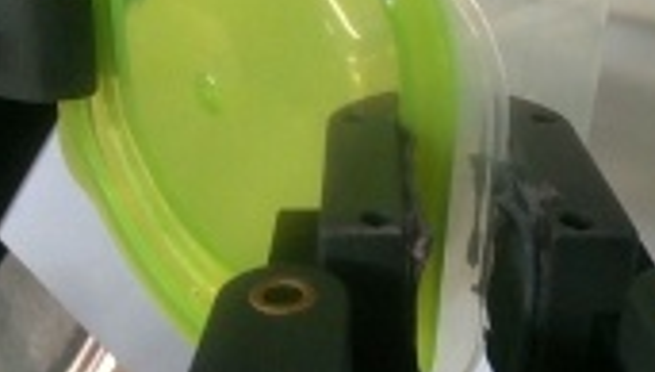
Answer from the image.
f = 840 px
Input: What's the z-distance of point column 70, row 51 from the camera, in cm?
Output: About 16.8cm from the camera.
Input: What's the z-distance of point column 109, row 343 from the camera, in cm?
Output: About 46.2cm from the camera.
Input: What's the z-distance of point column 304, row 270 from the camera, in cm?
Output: About 7.8cm from the camera.
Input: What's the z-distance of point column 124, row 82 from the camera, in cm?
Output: About 17.2cm from the camera.
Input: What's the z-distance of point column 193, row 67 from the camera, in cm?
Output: About 16.1cm from the camera.
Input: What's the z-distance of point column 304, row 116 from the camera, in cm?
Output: About 14.3cm from the camera.
